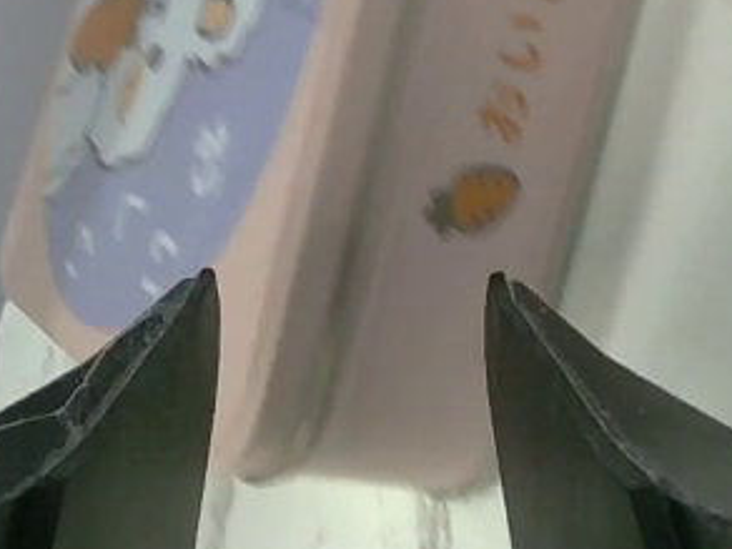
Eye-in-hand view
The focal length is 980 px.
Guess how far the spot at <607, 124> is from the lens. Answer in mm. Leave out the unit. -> 203
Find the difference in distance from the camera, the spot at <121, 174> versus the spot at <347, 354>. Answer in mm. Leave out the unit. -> 59
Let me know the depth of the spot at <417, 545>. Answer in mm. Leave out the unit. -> 226
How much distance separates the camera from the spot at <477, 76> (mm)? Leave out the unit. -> 182
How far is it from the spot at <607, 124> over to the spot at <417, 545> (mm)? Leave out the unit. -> 102
